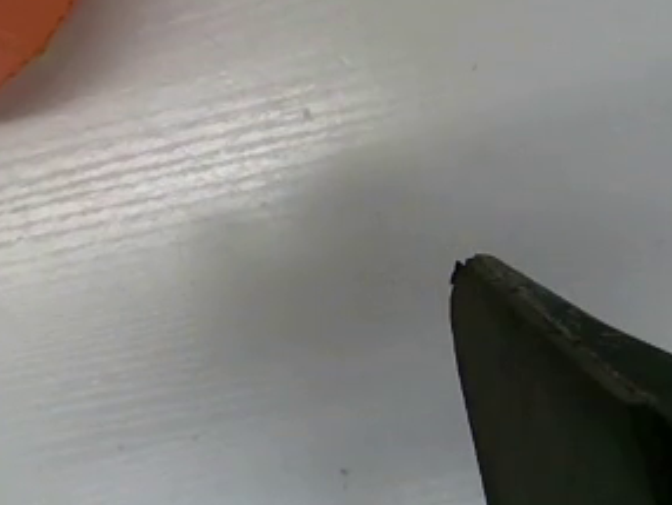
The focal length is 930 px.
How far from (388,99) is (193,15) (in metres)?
0.067

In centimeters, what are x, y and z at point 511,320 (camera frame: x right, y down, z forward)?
(2.2, 0.8, 12.2)

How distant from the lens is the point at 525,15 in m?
0.287

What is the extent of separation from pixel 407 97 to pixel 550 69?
0.044 metres

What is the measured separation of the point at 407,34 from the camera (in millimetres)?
287

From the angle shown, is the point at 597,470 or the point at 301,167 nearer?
the point at 597,470

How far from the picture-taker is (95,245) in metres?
0.292

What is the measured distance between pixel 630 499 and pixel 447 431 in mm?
213

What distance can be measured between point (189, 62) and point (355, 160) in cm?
6.1

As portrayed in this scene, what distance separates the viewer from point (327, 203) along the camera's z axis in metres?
0.291

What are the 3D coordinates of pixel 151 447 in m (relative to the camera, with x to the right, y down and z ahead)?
(-0.059, 0.062, 0.297)

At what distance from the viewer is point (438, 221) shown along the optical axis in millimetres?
292

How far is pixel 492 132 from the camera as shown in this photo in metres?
0.290

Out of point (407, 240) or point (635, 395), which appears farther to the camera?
point (407, 240)

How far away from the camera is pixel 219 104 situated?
28.8cm

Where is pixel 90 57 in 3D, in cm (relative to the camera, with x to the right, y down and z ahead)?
(-7.9, -6.3, 28.6)

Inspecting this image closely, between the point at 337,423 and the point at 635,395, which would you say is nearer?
the point at 635,395

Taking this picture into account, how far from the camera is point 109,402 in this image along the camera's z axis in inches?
11.66

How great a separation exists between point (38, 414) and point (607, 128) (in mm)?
201

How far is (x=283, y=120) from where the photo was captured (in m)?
0.289

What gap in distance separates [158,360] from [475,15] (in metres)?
0.147
